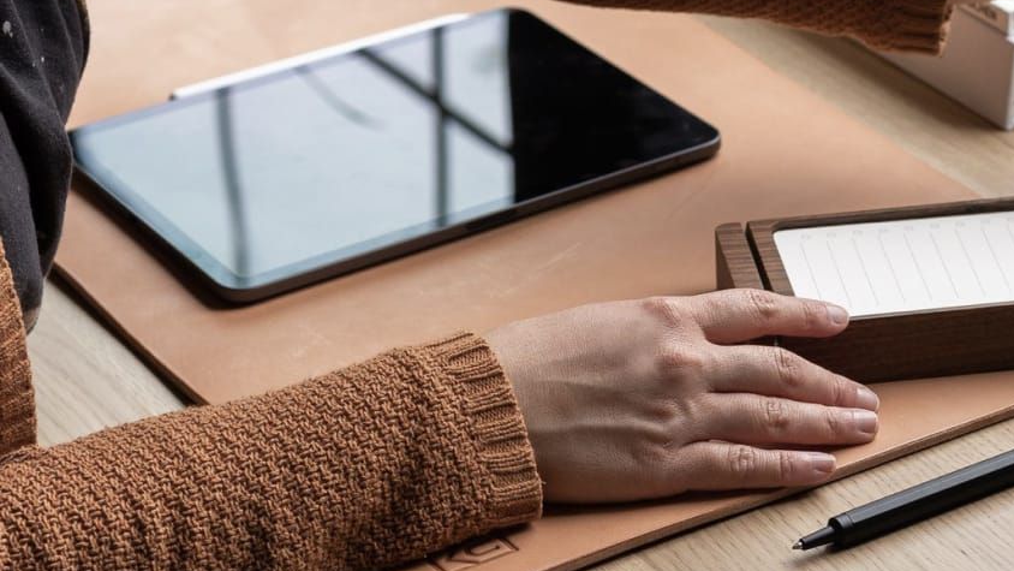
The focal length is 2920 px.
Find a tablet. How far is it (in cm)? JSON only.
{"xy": [379, 149], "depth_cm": 141.5}
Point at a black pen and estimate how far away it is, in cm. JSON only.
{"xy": [947, 491], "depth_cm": 121.9}
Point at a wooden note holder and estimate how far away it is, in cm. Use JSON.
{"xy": [948, 326], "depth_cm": 127.0}
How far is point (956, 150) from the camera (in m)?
1.465
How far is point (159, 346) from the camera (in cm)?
130.2
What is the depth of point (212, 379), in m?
1.279
